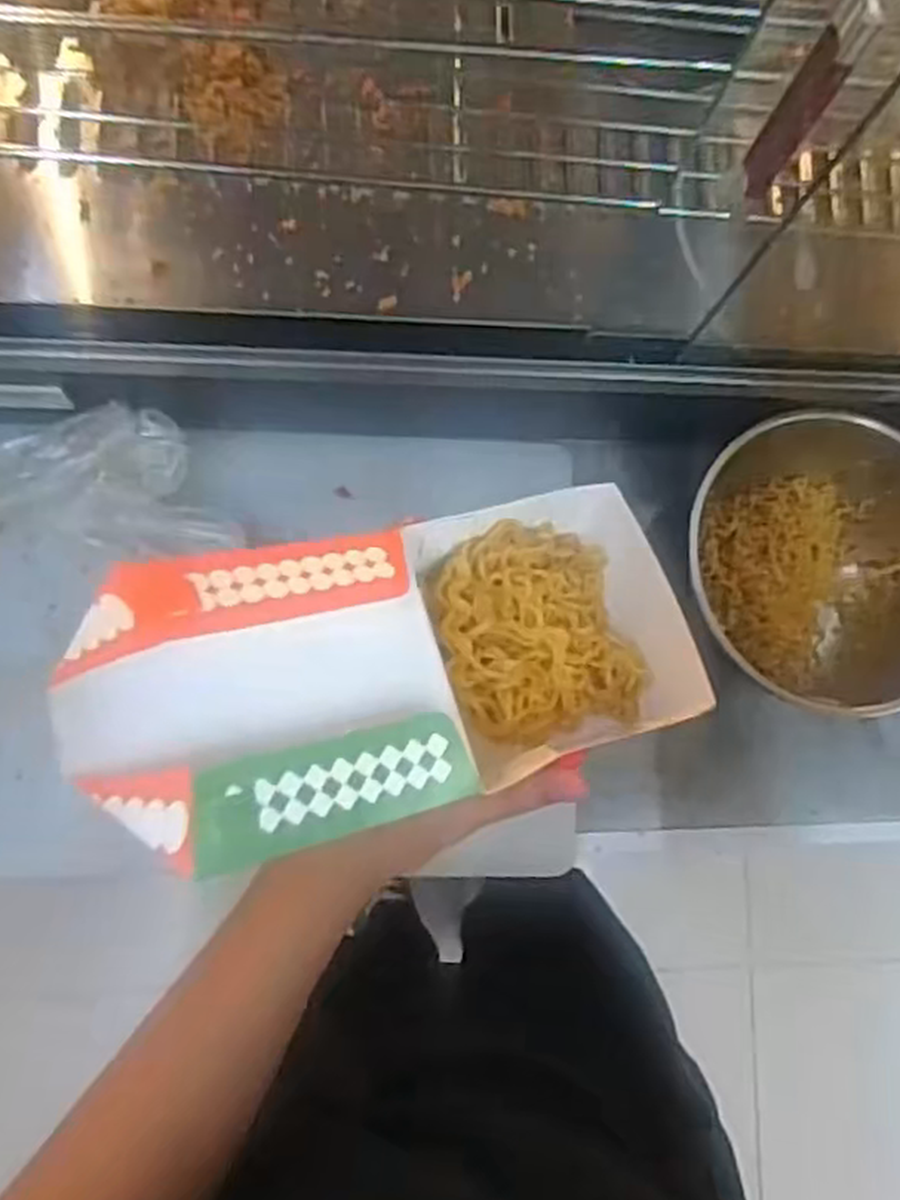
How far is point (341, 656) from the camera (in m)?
0.34
